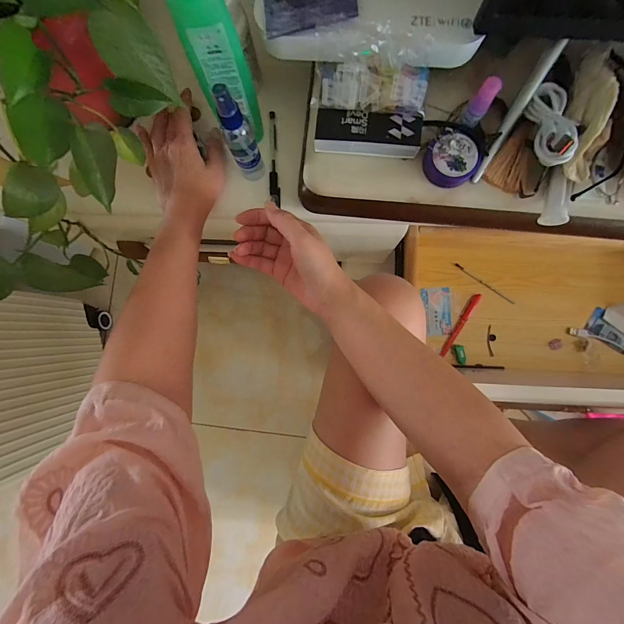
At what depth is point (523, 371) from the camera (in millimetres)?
568

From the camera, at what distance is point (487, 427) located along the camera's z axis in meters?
0.249

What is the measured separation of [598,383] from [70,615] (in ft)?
2.450

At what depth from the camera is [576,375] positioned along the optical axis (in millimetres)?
544

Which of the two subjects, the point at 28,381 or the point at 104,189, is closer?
the point at 104,189

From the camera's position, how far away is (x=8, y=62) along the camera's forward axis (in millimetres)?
194

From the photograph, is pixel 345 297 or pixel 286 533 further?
pixel 286 533

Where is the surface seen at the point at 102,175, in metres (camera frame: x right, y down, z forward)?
(-0.176, -0.115, 0.252)

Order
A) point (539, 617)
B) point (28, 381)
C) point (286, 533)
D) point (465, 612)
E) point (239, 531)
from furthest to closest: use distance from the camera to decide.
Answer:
1. point (239, 531)
2. point (28, 381)
3. point (286, 533)
4. point (465, 612)
5. point (539, 617)

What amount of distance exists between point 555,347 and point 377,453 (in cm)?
43.4

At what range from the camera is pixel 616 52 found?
25.1cm

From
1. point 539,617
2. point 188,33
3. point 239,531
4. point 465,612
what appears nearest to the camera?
point 539,617

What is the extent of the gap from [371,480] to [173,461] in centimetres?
23.3

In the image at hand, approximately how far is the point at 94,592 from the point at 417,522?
0.354m

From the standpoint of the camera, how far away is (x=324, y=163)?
0.325 m

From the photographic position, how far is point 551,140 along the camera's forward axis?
0.849 feet

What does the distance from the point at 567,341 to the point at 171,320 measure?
2.142 feet

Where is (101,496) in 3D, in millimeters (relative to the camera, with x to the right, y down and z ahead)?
(-131, 115, 188)

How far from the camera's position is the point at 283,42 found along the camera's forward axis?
28.0 centimetres

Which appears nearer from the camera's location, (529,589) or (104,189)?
(529,589)

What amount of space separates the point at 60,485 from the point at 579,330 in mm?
742

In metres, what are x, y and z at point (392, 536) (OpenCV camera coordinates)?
(0.080, 0.223, 0.299)

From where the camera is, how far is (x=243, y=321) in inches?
31.98
